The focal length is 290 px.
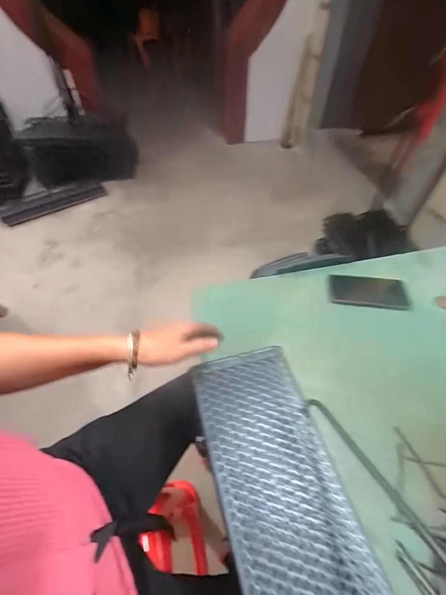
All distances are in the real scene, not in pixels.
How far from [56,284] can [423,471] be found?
162.2 centimetres

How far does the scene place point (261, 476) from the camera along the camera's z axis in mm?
337

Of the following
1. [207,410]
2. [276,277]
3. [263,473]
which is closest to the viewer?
[263,473]

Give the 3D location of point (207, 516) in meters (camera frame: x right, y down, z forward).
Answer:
(-0.048, 0.686, 0.897)

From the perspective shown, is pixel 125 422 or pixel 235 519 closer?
pixel 235 519

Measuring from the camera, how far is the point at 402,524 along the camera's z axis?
378 mm

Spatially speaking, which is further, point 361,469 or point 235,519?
point 361,469

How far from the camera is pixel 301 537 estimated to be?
303mm

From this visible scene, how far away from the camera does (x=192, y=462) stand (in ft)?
3.124

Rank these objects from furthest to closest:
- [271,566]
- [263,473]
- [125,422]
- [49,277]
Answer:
1. [49,277]
2. [125,422]
3. [263,473]
4. [271,566]

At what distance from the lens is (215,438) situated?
35.7cm

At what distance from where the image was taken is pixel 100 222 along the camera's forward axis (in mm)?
1789

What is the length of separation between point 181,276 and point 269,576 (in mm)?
1405

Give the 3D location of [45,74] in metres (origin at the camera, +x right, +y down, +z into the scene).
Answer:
(-1.047, -1.320, 1.697)

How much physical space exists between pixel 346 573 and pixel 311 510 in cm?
5.7

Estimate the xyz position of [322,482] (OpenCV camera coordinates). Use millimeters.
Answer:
(116, 216, 335)

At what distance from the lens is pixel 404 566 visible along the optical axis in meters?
0.353

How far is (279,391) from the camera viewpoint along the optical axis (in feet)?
1.311

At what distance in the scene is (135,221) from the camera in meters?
1.720

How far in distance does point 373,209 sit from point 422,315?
3.312 ft

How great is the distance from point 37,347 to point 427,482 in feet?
1.855

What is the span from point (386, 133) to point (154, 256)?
175.4 cm
